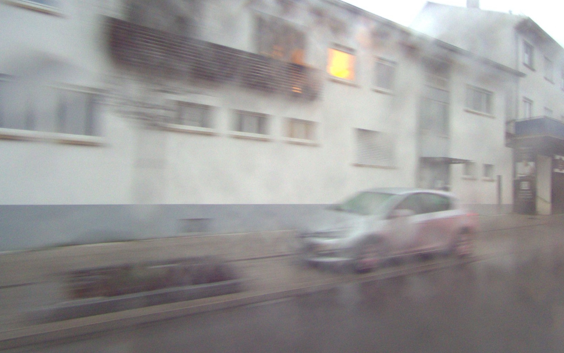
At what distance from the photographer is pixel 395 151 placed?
1297 centimetres

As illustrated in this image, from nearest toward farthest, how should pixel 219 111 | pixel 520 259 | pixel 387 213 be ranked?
pixel 387 213
pixel 219 111
pixel 520 259

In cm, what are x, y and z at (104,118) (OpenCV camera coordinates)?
(-425, -134, 814)

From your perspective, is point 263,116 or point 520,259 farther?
point 520,259

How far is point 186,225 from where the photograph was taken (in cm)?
908

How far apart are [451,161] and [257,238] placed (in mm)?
10074

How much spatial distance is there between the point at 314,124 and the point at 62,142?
7.08m

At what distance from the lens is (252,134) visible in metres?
10.1

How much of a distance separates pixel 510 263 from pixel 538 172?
522 cm

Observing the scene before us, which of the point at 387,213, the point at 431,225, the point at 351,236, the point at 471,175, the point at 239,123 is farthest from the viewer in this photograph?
the point at 471,175

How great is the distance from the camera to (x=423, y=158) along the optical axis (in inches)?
548

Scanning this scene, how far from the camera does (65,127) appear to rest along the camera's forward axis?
7.79 meters

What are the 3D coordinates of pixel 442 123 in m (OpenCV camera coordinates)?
(7.37, -2.32, 14.99)

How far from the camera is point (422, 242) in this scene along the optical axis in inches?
259

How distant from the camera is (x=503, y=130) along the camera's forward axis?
1765 cm

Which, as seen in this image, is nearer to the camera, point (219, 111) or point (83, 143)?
point (83, 143)

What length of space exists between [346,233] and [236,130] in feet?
24.1

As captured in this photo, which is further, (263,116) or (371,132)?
(371,132)

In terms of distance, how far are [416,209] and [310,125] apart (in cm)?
549

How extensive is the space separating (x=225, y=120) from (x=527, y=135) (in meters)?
16.0

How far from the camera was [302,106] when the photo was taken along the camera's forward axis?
10.9m

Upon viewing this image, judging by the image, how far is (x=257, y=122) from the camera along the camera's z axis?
10932mm

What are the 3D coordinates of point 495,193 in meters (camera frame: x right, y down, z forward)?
(10.86, 0.83, 16.48)
